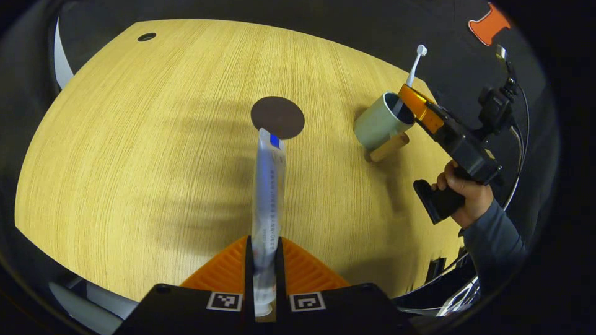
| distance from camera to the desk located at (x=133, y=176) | 19.5 centimeters |
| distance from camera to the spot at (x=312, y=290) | 8.6 centimeters |
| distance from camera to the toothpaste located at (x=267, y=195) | 12.0 centimeters |
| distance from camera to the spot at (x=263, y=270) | 11.7 centimeters |
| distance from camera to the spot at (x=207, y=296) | 6.6 centimeters |
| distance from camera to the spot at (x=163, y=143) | 22.7 centimeters |
